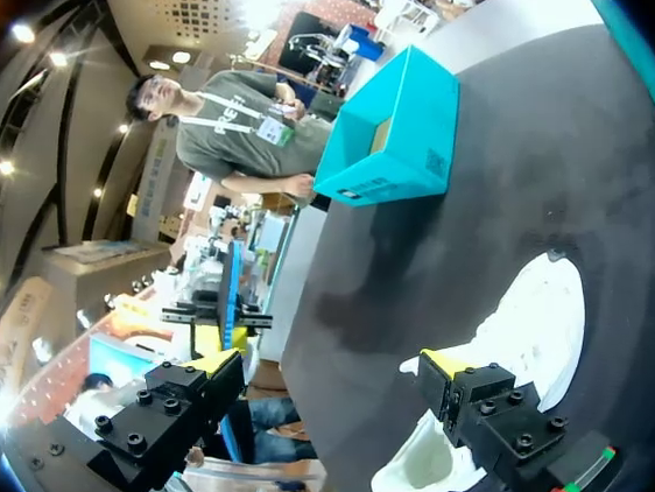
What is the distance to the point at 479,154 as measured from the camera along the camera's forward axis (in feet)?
1.079

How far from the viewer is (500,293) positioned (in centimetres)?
24.4

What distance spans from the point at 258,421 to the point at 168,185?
6.492 meters

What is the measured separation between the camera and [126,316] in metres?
3.376

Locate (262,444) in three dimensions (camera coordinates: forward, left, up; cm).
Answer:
(88.5, 32.7, -97.1)

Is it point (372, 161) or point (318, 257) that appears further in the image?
point (318, 257)

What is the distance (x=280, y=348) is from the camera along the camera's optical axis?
1374 mm

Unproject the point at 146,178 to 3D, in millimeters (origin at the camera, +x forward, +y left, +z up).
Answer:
(5237, 4973, 1955)

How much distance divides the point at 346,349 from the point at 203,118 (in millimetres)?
962

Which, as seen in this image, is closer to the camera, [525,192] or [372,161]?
[525,192]

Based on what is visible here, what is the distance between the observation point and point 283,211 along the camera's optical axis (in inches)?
58.78

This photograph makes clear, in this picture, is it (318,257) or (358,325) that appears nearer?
(358,325)

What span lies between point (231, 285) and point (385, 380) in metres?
0.335

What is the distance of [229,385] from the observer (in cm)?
8.7

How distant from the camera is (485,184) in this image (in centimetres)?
30.9

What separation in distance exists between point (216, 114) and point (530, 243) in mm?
1035

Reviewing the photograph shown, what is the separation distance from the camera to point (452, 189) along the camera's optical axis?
373 millimetres

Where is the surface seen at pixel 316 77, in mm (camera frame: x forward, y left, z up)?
(5145, 289, 4277)

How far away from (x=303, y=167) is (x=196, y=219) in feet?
18.425

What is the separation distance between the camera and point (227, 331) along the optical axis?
0.550ft

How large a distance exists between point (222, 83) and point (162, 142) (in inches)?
243.90

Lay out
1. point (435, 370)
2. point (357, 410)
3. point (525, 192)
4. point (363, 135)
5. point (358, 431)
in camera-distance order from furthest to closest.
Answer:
point (363, 135) > point (357, 410) > point (358, 431) > point (525, 192) > point (435, 370)

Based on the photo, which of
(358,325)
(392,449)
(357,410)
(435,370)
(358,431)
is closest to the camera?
(435,370)
